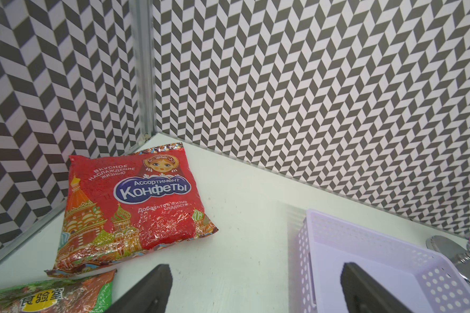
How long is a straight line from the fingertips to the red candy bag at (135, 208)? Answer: 28.5 cm
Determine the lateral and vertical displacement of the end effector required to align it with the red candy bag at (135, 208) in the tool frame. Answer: 19.3 cm left; 11.0 cm down
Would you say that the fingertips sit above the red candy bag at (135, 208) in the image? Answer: no
